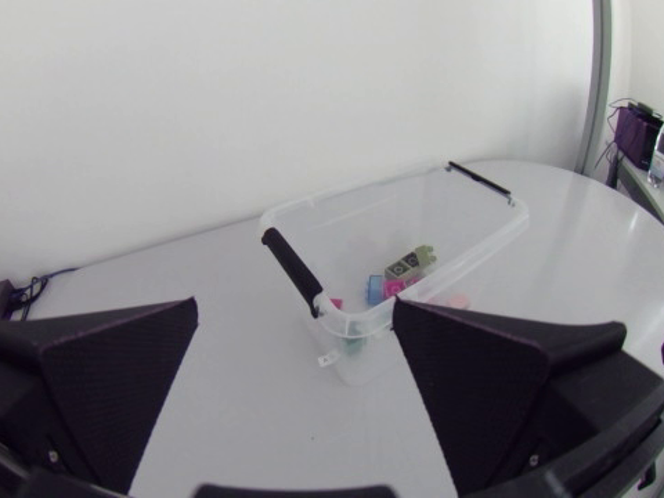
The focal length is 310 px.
How far away from the viewer does the spot at pixel [538, 208] sit?
Approximately 62.8cm

I'm wondering how far the spot at pixel [477, 204] is from the spot at pixel [422, 94].
Approximately 39.5cm

If you measured from the camera, would the spot at pixel [72, 273] or the spot at pixel [129, 47] be closer?
The spot at pixel [129, 47]

In this picture, how far from the camera is the spot at pixel [172, 328]?
Approximately 8.2cm

